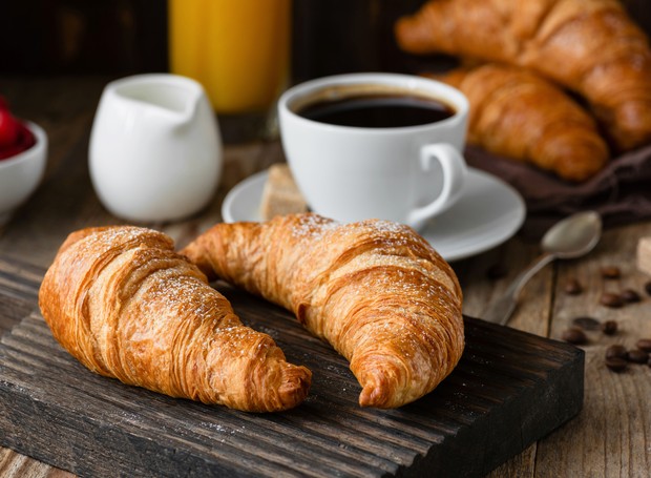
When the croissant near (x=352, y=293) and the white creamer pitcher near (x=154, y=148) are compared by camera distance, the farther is the white creamer pitcher.
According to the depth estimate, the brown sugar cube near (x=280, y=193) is 28.9 in from the camera.
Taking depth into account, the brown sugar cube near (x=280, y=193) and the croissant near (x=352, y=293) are 6.7 in apart.
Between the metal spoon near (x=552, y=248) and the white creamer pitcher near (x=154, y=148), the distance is 8.1 in.
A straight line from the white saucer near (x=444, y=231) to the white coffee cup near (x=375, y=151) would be 2.2 in long.
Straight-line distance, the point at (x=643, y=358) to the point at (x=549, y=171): 7.9 in.
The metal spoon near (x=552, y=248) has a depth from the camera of 28.3 in.
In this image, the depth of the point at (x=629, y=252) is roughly 28.9 in.
